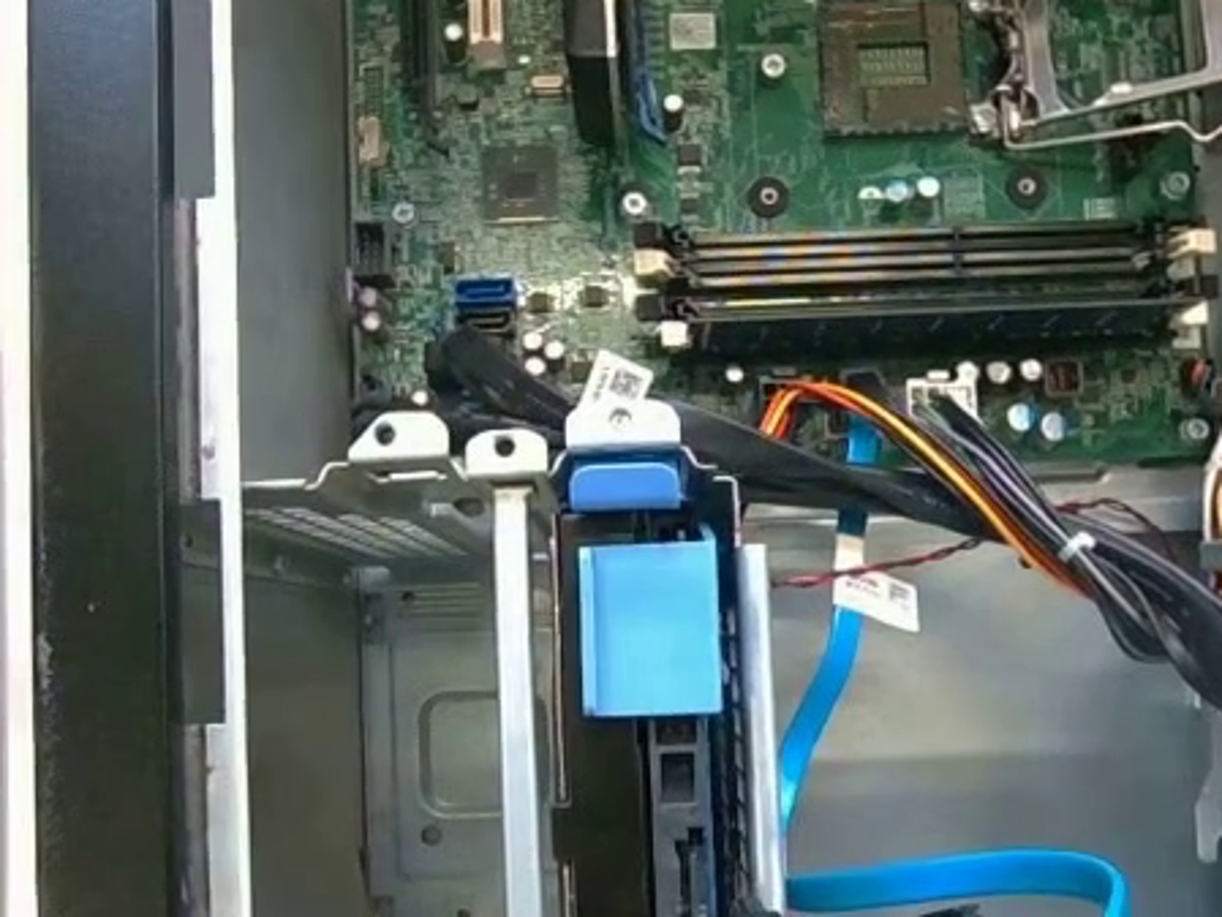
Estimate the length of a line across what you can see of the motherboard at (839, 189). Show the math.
Real span ≈ 24.4 cm
Opposite edges: (355, 189), (1196, 189)
Apparent span = 1196 − 355 = 841 px
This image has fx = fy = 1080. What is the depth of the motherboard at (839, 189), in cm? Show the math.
Depth = focal length × real span ÷ apparent span = 1080 × 24.4 ÷ 841 = 31.3 cm
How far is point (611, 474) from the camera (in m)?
0.16
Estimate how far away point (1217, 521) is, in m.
0.29
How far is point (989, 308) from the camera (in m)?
0.28
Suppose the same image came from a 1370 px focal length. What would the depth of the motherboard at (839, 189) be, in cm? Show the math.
Depth = focal length × real span ÷ apparent span = 1370 × 24.4 ÷ 841 = 39.7 cm
